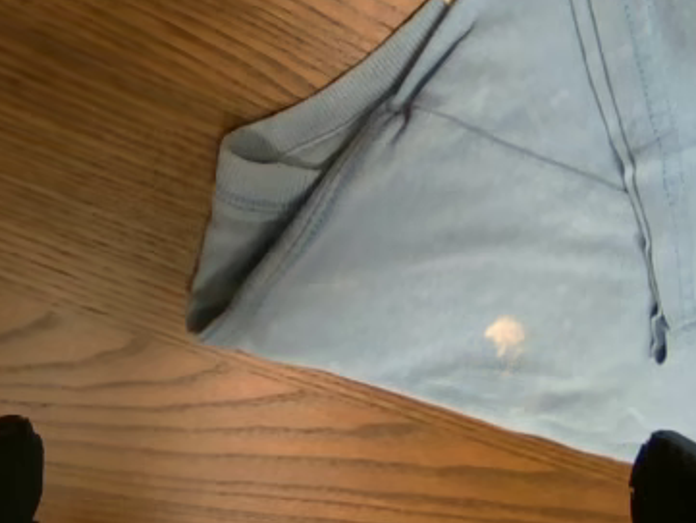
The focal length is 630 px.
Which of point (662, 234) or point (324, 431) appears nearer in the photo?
point (662, 234)

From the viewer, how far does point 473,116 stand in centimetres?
20.0

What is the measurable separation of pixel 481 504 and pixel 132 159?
0.202 meters

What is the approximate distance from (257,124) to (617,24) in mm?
117

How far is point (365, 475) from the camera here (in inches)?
10.31

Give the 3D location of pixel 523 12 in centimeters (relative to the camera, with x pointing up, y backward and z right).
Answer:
(7.6, -18.9, 5.4)

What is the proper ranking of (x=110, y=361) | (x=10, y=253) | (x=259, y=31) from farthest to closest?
1. (x=110, y=361)
2. (x=10, y=253)
3. (x=259, y=31)

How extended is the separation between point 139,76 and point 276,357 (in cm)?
10.7

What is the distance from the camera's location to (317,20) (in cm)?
18.6

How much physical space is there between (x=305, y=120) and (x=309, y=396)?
106 mm

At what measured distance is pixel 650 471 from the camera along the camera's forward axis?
0.306ft

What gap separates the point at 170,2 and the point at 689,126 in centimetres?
17.1

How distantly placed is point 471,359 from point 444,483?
0.064 meters

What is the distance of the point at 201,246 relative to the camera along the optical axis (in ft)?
0.696

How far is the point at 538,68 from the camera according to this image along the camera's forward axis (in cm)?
19.6

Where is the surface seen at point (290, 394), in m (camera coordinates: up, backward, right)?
(-0.050, -0.241, -0.022)

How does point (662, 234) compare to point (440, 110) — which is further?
point (662, 234)

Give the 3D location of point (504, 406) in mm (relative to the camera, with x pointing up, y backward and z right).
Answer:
(-57, -251, 62)

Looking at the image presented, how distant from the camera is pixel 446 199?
0.210 m

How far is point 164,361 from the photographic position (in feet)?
0.752

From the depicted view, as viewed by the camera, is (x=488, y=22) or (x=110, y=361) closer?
(x=488, y=22)

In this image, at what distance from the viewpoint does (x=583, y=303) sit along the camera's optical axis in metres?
0.234

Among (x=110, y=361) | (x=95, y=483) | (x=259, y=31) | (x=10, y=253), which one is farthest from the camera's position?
(x=95, y=483)
